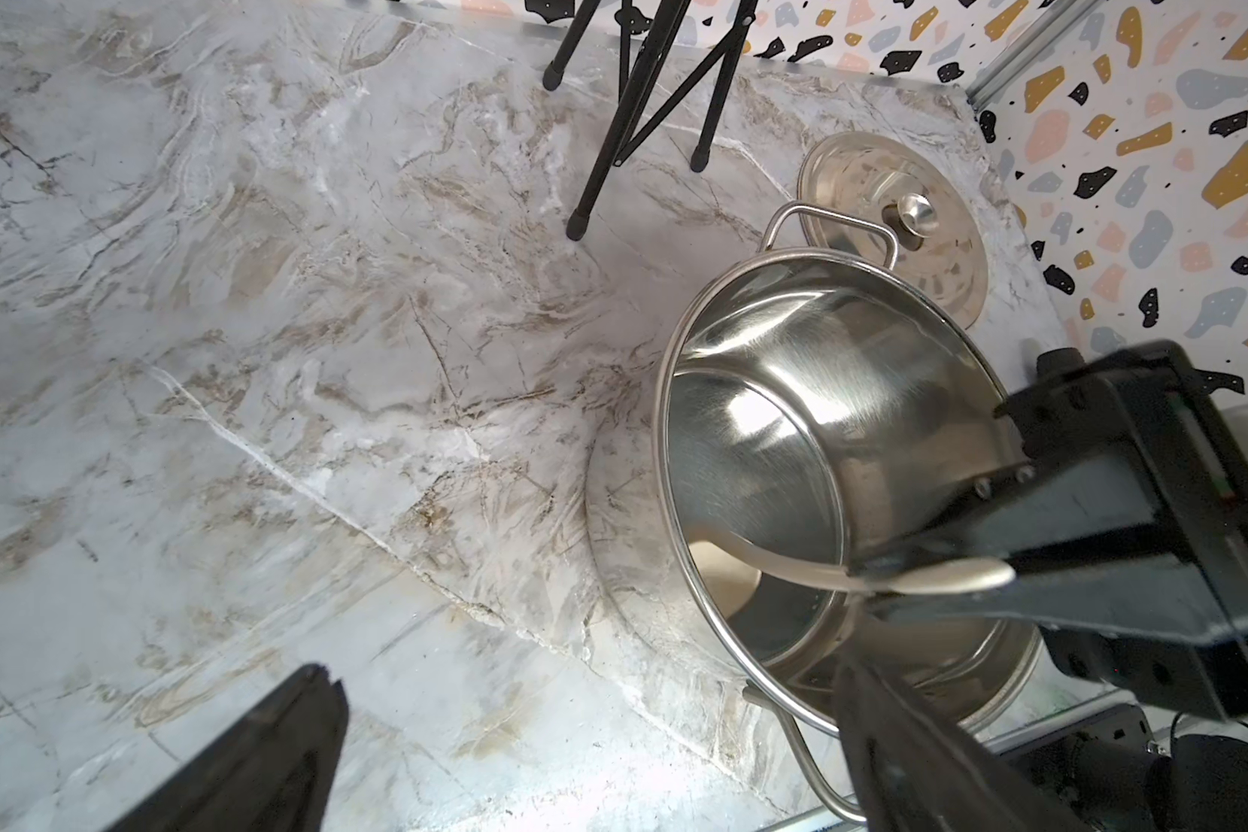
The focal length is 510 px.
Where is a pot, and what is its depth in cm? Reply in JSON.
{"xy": [827, 394], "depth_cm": 44.3}
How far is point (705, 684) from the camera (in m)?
0.389
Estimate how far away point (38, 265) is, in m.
0.347
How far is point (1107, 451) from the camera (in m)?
0.146
